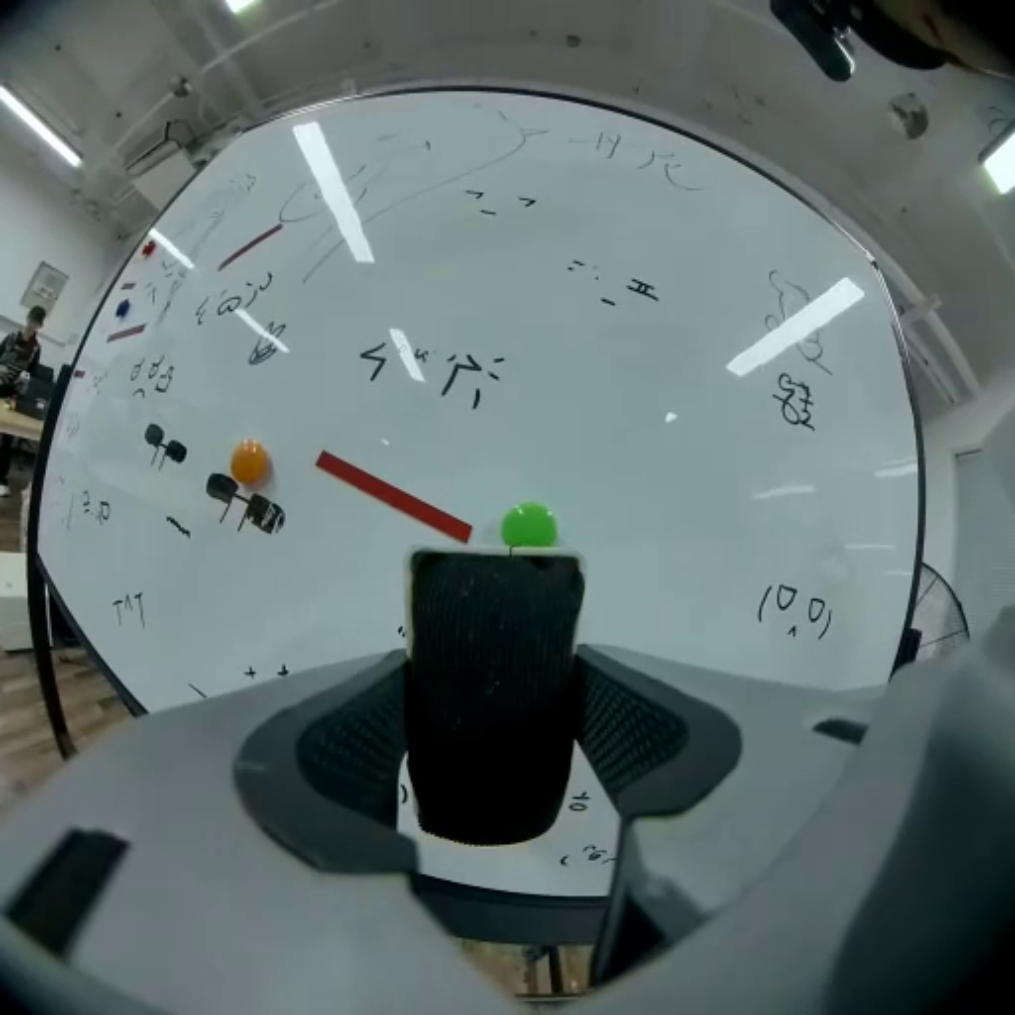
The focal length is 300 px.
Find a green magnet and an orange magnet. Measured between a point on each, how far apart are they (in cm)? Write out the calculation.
Green magnet: pixel (532, 526), depth ≈ 15.6 cm
Orange magnet: pixel (248, 458), depth ≈ 16.7 cm
Offset in the image plane ≈ 18.6 cm
Depth offset = 16.7 − 15.6 = 1.1 cm
Straight-line distance = √(offset in the image plane² + depth offset²) = √(18.6² + 1.1²) = 18.6 cm
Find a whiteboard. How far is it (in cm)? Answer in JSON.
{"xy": [684, 437], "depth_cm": 16.6}
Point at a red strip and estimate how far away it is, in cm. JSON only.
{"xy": [393, 492], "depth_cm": 17.0}
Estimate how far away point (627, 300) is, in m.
0.175
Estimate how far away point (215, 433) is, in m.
0.179
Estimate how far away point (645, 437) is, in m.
0.167
